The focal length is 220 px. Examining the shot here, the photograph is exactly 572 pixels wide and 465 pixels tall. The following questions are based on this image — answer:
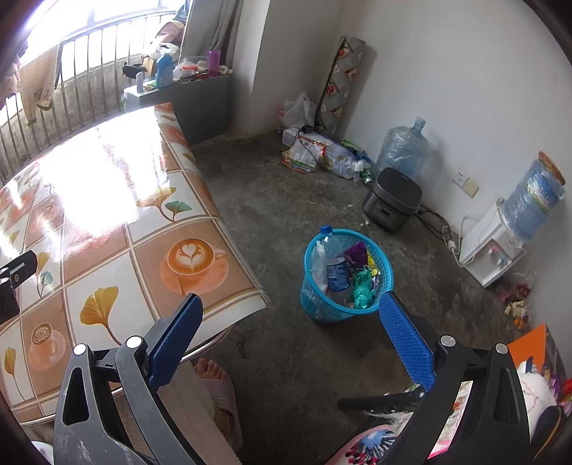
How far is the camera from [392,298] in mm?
99

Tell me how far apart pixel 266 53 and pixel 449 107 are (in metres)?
1.075

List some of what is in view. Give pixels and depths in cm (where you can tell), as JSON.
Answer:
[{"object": "green crumpled bag", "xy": [363, 288], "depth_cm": 56.8}, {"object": "blue can", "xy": [338, 273], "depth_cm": 56.5}, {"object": "water jug", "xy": [404, 148]}, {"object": "blue cap", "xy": [326, 229], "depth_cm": 57.8}, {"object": "purple wrapper", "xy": [357, 252], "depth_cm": 60.1}, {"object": "black cooker", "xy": [391, 204], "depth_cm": 86.2}]

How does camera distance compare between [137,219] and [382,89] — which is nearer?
[137,219]

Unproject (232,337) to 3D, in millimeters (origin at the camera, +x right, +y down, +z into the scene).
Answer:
(-175, 296, 572)

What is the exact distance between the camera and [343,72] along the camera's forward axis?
105.6 cm

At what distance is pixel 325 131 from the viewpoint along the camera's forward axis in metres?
1.400

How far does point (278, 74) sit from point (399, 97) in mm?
750

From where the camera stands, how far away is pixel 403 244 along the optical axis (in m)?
0.957

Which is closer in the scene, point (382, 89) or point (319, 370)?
point (319, 370)

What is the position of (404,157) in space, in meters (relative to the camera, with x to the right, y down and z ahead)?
(0.591, -0.414, 1.006)

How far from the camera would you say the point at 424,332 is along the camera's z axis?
73 millimetres

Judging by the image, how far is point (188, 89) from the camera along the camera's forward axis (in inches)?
33.56

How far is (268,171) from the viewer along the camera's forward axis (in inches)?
42.85

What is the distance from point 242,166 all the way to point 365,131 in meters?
0.872

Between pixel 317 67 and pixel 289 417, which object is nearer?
pixel 289 417

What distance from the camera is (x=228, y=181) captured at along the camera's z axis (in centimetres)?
98.8
